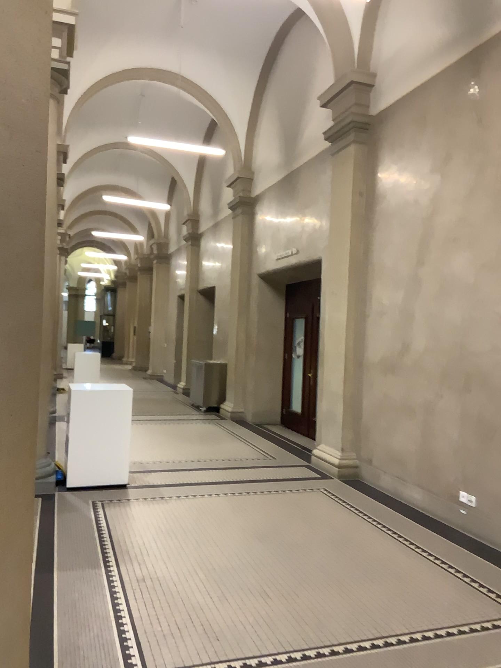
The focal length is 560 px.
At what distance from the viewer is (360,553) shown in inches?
165

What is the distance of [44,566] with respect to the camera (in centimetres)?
370

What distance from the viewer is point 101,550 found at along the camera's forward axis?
399 cm

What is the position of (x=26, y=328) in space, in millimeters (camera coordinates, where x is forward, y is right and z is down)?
(1564, -625, 6)

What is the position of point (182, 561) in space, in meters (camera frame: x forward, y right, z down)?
(3.89, -0.46, 1.63)

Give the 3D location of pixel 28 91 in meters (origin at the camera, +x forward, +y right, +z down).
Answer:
(1.58, -0.62, -0.66)

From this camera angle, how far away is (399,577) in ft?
12.5

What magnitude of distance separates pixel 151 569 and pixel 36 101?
10.2ft

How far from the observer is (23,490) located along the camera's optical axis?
59.5 inches

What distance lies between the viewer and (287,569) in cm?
385

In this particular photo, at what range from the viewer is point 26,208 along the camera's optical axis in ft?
5.11

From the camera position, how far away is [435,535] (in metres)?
4.73

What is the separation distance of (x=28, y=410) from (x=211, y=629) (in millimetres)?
2073

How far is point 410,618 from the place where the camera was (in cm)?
323

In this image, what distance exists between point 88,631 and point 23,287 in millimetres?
2227
